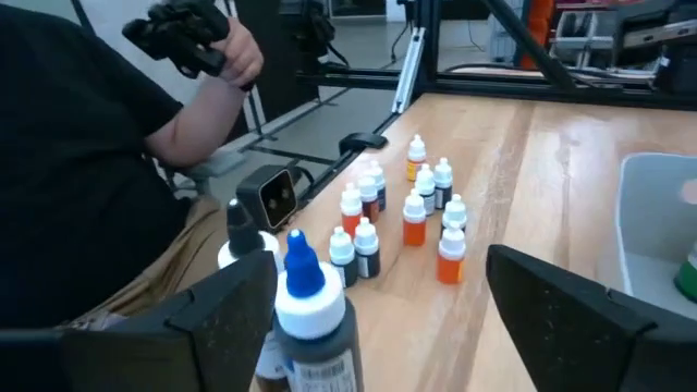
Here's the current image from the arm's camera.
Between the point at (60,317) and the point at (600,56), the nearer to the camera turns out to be the point at (60,317).
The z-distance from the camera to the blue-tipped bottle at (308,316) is 13 centimeters.
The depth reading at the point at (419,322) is 23 centimeters.
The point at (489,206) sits 33 centimeters from the camera.
